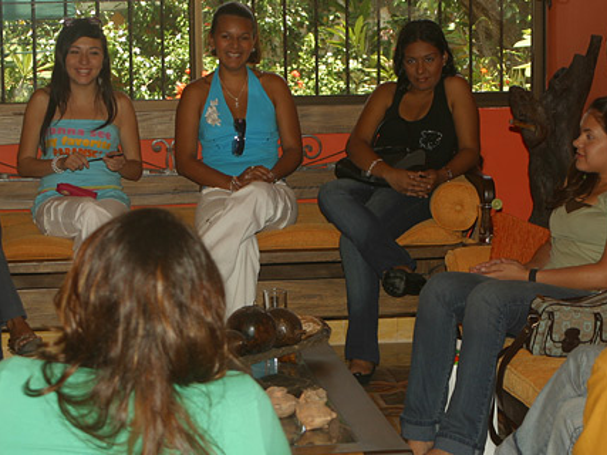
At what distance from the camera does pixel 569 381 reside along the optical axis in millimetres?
2356

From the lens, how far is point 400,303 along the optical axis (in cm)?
471

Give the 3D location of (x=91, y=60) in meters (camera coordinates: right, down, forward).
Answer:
(-0.82, -0.65, 4.55)

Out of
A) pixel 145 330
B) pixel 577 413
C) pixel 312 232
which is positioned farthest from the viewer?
pixel 312 232

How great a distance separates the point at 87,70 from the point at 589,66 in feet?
6.37

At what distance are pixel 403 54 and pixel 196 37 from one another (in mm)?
1152

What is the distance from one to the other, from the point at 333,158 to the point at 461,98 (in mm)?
926

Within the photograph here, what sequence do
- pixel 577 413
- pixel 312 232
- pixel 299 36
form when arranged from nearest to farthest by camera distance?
1. pixel 577 413
2. pixel 312 232
3. pixel 299 36

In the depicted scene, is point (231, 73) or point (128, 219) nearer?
point (128, 219)

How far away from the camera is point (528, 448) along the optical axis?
241 centimetres

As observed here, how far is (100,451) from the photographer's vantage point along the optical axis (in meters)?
1.48

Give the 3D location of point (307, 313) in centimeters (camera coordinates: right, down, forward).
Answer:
(2, 35, 475)

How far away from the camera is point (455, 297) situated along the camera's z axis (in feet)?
11.2

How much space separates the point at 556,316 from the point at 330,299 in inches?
70.0

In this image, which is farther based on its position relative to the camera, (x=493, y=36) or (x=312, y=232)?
(x=493, y=36)

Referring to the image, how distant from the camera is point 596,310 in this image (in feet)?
9.99

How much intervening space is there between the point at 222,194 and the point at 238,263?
1.01 feet

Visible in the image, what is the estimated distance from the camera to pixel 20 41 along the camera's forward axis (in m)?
5.26

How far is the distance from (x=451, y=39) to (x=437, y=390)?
8.38 feet

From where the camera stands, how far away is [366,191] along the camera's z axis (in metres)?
4.56

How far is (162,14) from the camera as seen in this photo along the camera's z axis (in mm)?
5322

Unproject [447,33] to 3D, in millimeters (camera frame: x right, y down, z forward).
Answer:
(679, -918, 5488)

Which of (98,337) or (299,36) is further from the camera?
(299,36)
